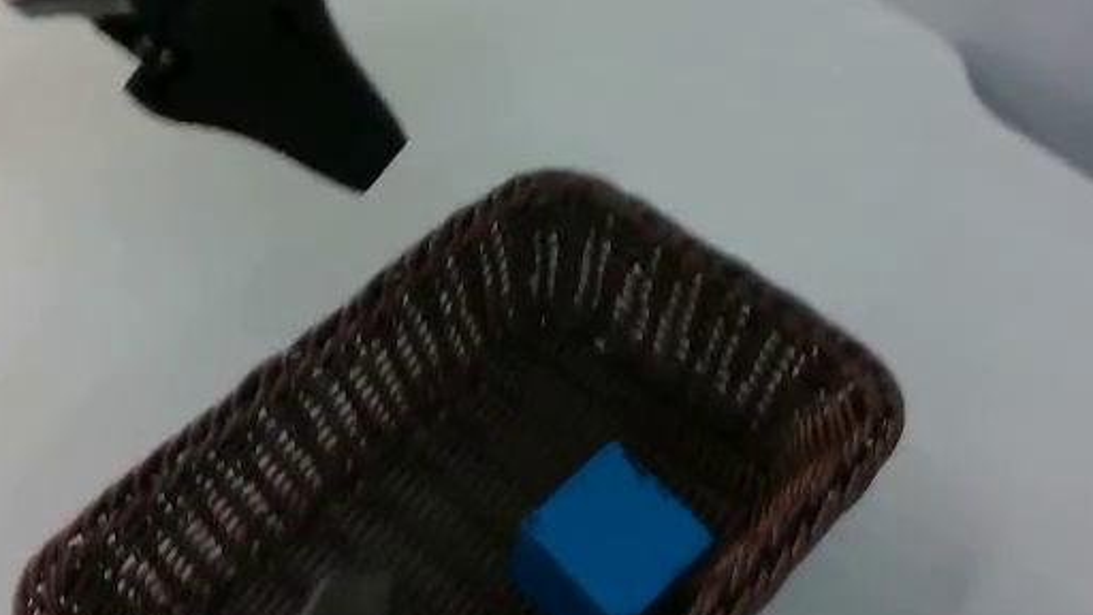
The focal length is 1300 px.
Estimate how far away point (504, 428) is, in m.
0.545
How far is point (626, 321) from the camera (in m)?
0.560
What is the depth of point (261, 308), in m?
0.597
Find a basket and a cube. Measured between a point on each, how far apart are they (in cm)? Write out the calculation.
Basket: at (197, 485), depth ~ 48.0 cm
Cube: at (615, 543), depth ~ 45.2 cm
Difference in the image plane ~ 15.2 cm
Depth difference = 48.0 - 45.2 = 2.8 cm
Distance = sqrt(difference in the image plane**2 + depth difference**2) = sqrt(15.2**2 + 2.8**2) = 15.5 cm
